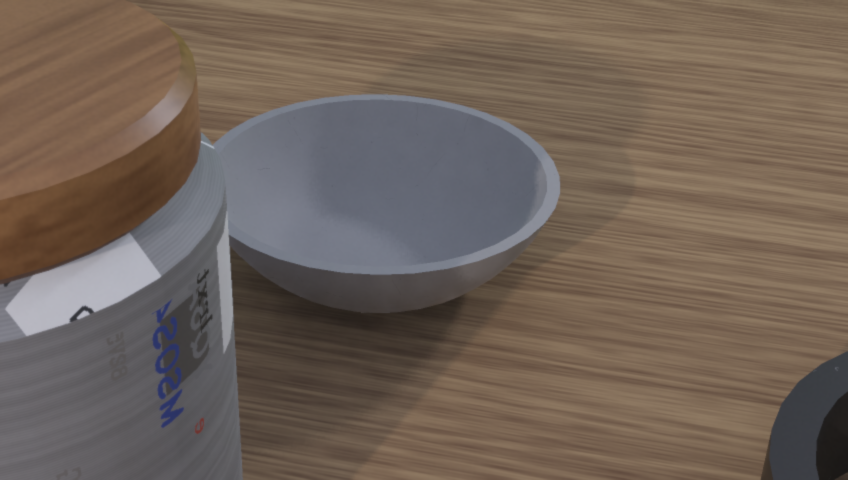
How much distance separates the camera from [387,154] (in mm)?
339

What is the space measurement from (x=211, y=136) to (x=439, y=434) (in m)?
0.140

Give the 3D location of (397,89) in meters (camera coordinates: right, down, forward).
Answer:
(-0.008, -0.045, 0.401)

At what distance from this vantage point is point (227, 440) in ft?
0.694

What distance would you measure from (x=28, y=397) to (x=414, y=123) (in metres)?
0.182

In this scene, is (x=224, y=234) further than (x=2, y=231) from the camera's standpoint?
Yes

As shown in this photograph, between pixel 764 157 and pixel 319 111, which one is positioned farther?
pixel 764 157

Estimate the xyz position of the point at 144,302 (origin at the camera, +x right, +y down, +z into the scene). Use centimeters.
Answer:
(-3.7, 0.8, 17.7)

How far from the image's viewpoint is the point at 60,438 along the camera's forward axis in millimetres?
176

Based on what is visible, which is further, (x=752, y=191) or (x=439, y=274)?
(x=752, y=191)

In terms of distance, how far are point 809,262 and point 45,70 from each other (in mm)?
206

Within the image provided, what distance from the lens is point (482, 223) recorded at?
12.73 inches

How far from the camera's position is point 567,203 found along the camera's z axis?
346mm

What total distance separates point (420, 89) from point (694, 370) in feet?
0.486

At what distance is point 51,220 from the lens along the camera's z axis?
6.45 inches

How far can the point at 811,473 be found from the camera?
22.5 centimetres

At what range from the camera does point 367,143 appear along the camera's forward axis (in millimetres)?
339
